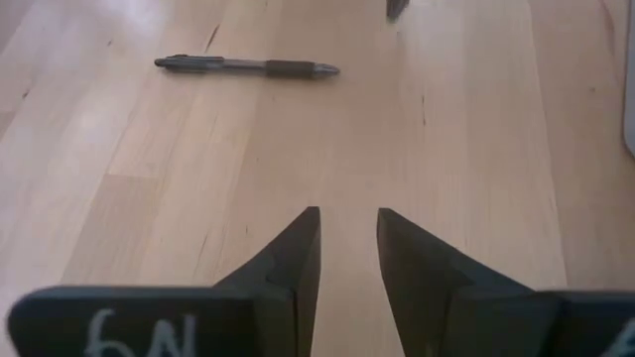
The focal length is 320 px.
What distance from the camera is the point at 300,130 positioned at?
0.215m

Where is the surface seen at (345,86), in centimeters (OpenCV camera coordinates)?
(2.0, -6.3, 22.5)

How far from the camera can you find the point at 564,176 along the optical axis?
186 millimetres

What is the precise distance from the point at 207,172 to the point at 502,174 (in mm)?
182

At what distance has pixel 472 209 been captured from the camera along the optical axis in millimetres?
184

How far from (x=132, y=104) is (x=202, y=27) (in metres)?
0.085

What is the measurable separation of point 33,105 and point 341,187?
0.812 feet

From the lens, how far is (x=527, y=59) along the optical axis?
219 mm

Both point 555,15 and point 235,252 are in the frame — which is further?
point 555,15

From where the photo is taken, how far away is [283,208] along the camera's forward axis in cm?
19.5

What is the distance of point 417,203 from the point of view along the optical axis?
0.616 feet

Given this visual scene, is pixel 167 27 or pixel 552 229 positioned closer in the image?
pixel 552 229

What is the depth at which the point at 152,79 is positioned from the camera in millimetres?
245

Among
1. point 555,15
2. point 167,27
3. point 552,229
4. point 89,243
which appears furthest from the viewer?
point 167,27

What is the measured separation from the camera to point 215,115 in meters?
0.226

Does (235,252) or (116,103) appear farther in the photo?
(116,103)

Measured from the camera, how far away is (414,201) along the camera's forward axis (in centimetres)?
18.9

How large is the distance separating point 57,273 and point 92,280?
0.082ft

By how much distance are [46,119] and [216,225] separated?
0.167 metres

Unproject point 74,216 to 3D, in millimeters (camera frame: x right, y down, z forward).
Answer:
(-156, 26, 206)

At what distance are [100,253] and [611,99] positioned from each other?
0.332 meters

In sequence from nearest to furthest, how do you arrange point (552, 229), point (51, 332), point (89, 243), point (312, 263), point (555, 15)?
1. point (51, 332)
2. point (312, 263)
3. point (552, 229)
4. point (89, 243)
5. point (555, 15)

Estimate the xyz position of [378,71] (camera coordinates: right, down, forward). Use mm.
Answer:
(44, -74, 227)
